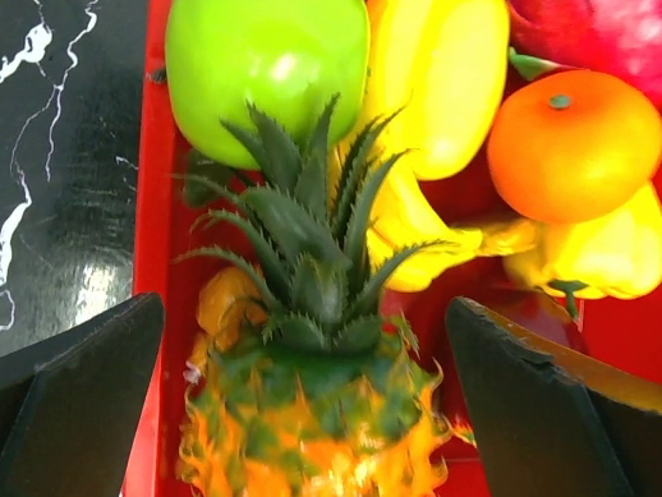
The pineapple is placed, relative to the yellow pepper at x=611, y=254, to the left in this shot.
With the yellow pepper as reference, camera depth of the pineapple: closer.
The pineapple is the target; the vertical direction the yellow pepper needs to travel in the image is down.
